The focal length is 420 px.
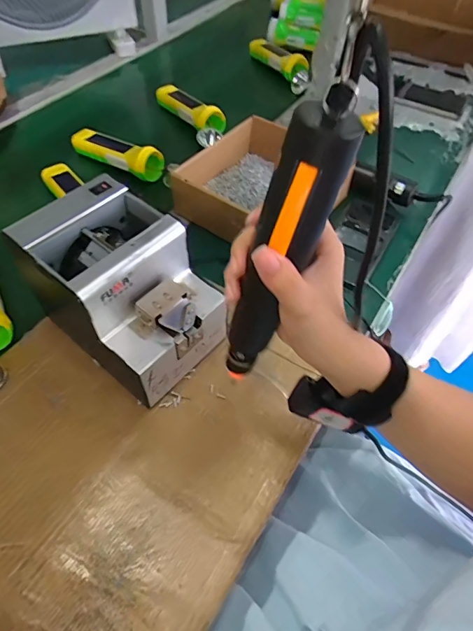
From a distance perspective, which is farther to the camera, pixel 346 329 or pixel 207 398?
pixel 207 398

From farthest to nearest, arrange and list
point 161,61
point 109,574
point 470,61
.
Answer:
1. point 161,61
2. point 470,61
3. point 109,574

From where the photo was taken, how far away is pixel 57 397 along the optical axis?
1.475 ft

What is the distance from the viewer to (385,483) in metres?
0.501

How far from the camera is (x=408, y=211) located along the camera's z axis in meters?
0.630

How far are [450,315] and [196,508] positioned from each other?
950 millimetres

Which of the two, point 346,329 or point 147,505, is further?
point 147,505

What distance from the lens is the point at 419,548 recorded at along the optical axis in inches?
17.08

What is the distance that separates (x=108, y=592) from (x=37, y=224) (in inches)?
13.12

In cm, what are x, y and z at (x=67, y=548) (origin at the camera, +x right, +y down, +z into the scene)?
(-14.8, 20.4, 36.5)

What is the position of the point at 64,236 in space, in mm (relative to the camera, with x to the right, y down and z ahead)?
(-171, -79, 415)

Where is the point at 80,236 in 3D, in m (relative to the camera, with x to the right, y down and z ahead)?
(-0.159, -0.081, 0.423)

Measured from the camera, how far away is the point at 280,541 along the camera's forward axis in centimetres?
45.1

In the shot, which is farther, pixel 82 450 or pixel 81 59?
pixel 81 59

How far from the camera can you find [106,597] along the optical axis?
0.345m

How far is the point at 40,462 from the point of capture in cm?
41.2

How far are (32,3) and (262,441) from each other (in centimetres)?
94.7

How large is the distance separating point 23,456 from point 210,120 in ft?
2.004

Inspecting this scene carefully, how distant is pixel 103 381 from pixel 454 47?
989mm

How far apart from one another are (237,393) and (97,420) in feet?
0.492

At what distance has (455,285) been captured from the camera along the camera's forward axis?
918 mm

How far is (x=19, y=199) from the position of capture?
2.742 ft

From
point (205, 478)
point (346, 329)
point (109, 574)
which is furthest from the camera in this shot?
point (205, 478)
